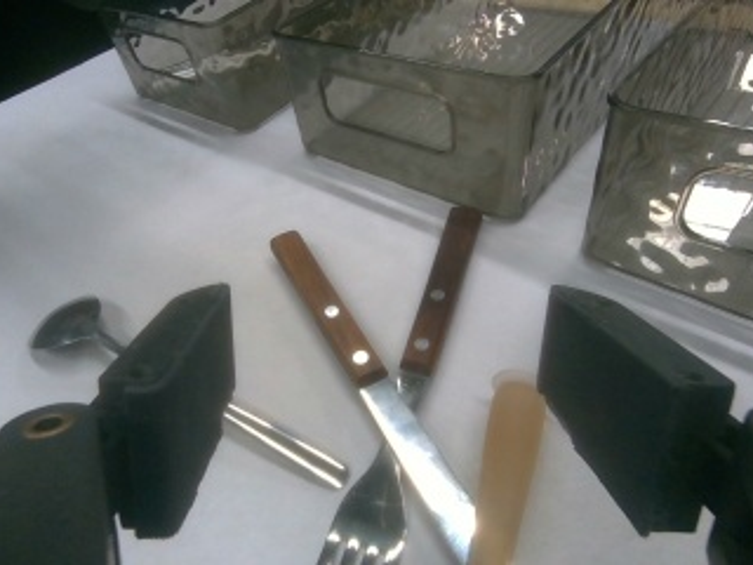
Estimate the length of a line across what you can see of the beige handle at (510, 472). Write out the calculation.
Real size ≈ 1.5 cm
Edge pixels: (481, 467), (532, 476)
Apparent size = √((532 − 481)² + (476 − 467)²) = 52 px
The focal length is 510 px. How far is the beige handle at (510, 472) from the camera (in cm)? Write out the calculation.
Distance from the camera = focal length × real size / apparent size = 510 × 1.5 / 52 = 14.7 cm
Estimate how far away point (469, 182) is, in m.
0.252
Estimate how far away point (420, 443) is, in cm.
17.8
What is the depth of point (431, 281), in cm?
22.6
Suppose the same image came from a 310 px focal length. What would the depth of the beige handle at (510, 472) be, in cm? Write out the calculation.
Distance from the camera = focal length × real size / apparent size = 310 × 1.5 / 52 = 8.9 cm
